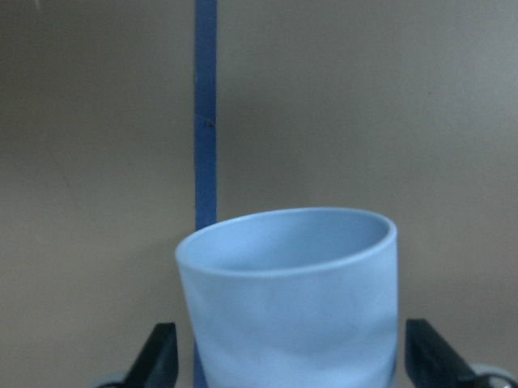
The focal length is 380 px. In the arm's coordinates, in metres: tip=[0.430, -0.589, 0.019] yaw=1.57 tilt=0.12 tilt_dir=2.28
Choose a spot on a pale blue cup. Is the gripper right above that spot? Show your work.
Pale blue cup: pixel (292, 299)
Going straight down, the gripper lands at: (288, 330)
Gap right in the image ~ -0.002 m
Gap up in the image ~ 0.021 m
Image right, in the arm's axes = (cos(yaw), sin(yaw)) = (cos(1.57), sin(1.57)) = (0.001, 1.000)
Image up, in the arm's axes = (-sin(yaw), cos(yaw)) = (-1.000, 0.001)
Move = gap right * image right + gap up * image up = -0.002 * (0.001, 1.000) + 0.021 * (-1.000, 0.001) = (-0.021, -0.002) m
New position = tip + move = (0.430, -0.589) + (-0.021, -0.002) = (0.409, -0.591) m
Length of the move = sqrt((-0.021)**2 + (-0.002)**2) = 0.021 m
Lined up (within 0.02 m)? 0.021 >= 0.02, so no
